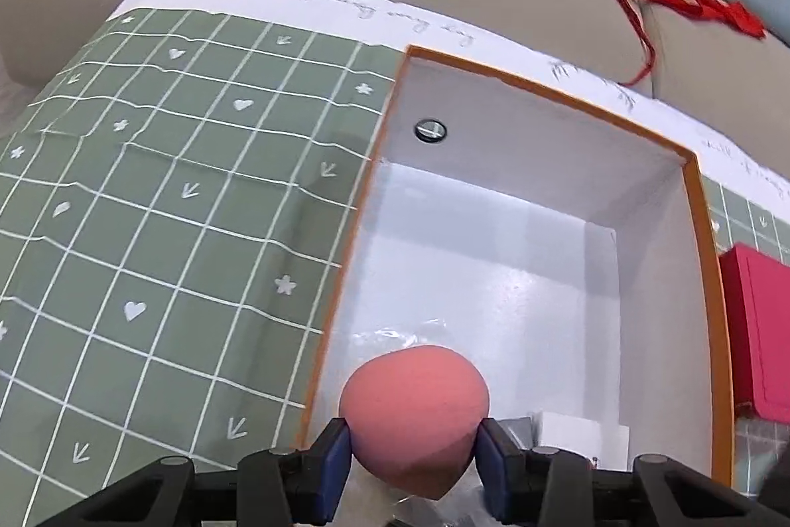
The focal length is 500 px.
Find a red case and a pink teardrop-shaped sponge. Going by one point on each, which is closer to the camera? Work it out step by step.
Red case: pixel (781, 348), depth ≈ 24.8 cm
Pink teardrop-shaped sponge: pixel (412, 426), depth ≈ 14.1 cm
Depths: 14.1 < 24.8
Closer: pink teardrop-shaped sponge
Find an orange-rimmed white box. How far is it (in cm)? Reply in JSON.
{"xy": [705, 295], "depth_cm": 26.8}
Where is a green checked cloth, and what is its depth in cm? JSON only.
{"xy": [118, 241], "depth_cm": 29.7}
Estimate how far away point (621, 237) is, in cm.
38.7
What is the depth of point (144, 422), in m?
0.26
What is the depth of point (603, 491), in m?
0.09
